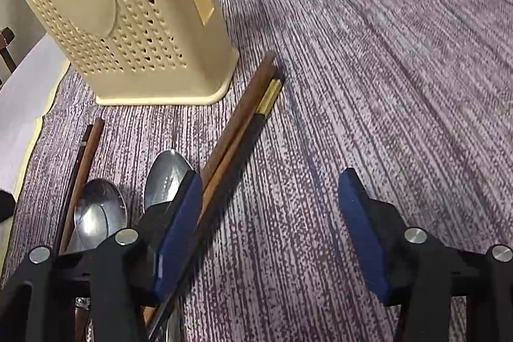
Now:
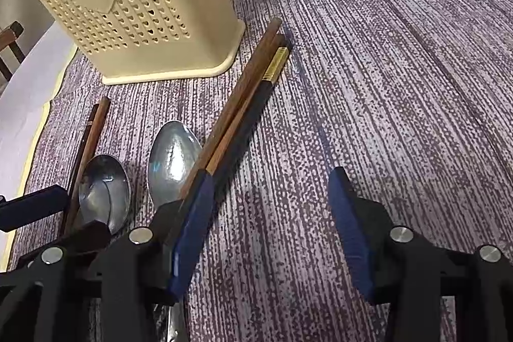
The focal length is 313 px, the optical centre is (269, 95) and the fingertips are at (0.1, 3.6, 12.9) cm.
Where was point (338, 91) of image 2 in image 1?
[328, 126]
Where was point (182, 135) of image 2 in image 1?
[179, 164]
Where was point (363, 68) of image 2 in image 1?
[352, 104]
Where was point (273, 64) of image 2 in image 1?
[266, 96]
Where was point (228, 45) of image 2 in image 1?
[222, 75]
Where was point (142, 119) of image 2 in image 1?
[136, 143]
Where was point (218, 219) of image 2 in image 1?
[212, 246]
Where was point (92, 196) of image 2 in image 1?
[87, 218]
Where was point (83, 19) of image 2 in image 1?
[81, 41]
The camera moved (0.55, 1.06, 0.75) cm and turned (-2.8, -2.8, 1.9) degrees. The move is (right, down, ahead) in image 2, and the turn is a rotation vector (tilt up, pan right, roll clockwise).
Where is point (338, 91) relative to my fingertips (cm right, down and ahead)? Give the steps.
Match in image 1: (328, 126)
Lens distortion: small
Corrected for the turn = (328, 126) rotated by (2.8, 2.8, -1.9) degrees = (345, 109)
Disparity in y = 109 - 91 = 18 px
Pixels from centre = 109 - 95 = 14 px
Depth = (focal length * move down - pixels from centre * move ahead) / disparity = (313 * 1.06 - 14 * 0.75) / 18 = (331.78 - 10.5) / 18 = 321.28 / 18 = 17.8 cm
Right of the camera = (x - centre x) * depth / focal length = (338 - 269) * 17.8 / 313 = 3.9 cm
Down from the camera = (y - centre y) * depth / focal length = (91 - 95) * 17.8 / 313 = -0.2 cm
Offset = (right, down, depth) - fingertips = (3.9, -0.2, 17.8) - (0.1, 3.6, 12.9) = (3.8, -3.8, 4.9) cm
Between the fingers? no
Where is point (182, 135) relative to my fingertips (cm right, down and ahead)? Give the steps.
Match in image 1: (179, 164)
Lens distortion: too large to triangulate
Depth by eye ≈ 16.8 cm
Right of the camera = (x - centre x) * depth / focal length = (182 - 269) * 16.8 / 313 = -4.7 cm
Down from the camera = (y - centre y) * depth / focal length = (135 - 95) * 16.8 / 313 = 2.1 cm
Offset = (right, down, depth) - fingertips = (-4.7, 2.1, 16.8) - (0.1, 3.6, 12.9) = (-4.8, -1.5, 3.9) cm
Between the fingers? no
